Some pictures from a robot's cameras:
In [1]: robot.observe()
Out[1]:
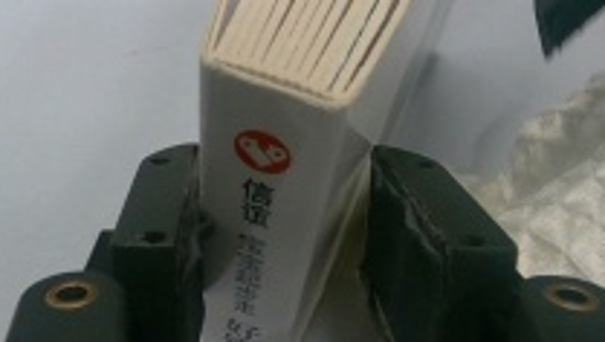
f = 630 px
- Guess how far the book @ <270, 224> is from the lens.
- 9.0 cm
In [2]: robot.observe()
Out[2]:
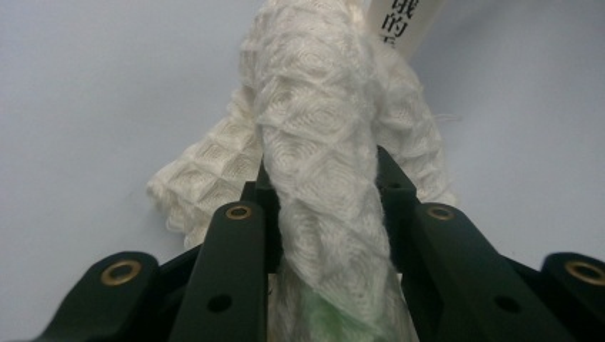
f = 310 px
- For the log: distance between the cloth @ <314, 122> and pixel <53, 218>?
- 10.4 cm
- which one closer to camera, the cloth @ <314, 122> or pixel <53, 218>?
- the cloth @ <314, 122>
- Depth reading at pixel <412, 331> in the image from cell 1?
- 8.8 cm
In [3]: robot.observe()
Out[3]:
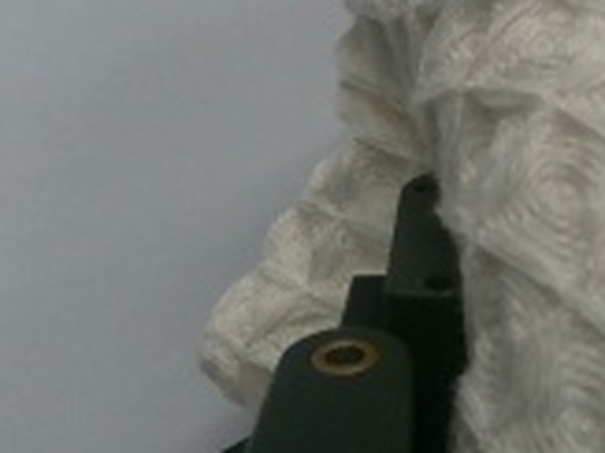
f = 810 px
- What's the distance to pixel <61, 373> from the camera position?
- 15.6 cm
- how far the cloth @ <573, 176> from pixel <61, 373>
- 11.2 cm
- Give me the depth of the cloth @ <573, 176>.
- 7.2 cm
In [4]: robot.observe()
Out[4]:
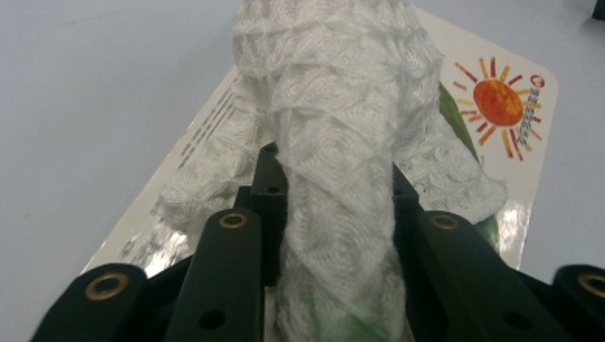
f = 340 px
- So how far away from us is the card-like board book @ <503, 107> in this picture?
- 14.4 cm
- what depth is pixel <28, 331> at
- 10.5 cm
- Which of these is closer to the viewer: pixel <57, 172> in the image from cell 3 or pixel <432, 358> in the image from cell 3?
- pixel <432, 358> in the image from cell 3
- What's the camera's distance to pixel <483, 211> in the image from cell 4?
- 10.4 cm
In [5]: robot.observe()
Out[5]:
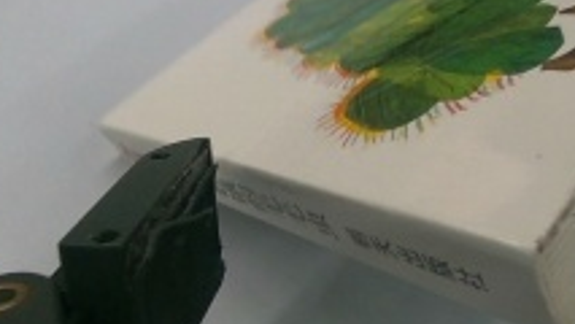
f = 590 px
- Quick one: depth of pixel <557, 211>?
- 6.6 cm
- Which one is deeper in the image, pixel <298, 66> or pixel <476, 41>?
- pixel <298, 66>
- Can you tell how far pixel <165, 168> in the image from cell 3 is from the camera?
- 17.1 cm
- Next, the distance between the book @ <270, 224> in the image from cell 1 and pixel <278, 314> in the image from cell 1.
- 2.1 cm
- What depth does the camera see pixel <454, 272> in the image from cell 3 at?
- 8.2 cm
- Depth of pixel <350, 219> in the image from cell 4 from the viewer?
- 7.0 cm
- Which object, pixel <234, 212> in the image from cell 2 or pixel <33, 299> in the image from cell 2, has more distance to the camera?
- pixel <33, 299> in the image from cell 2
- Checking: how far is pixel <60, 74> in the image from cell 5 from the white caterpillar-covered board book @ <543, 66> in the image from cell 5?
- 14.3 cm
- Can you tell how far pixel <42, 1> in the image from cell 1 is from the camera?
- 26.1 cm
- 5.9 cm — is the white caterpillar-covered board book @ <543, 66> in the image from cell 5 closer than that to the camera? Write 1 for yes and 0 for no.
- 0
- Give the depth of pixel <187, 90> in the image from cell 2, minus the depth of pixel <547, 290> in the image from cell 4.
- 6.9 cm
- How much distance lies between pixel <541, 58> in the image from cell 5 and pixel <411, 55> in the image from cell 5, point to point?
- 2.5 cm
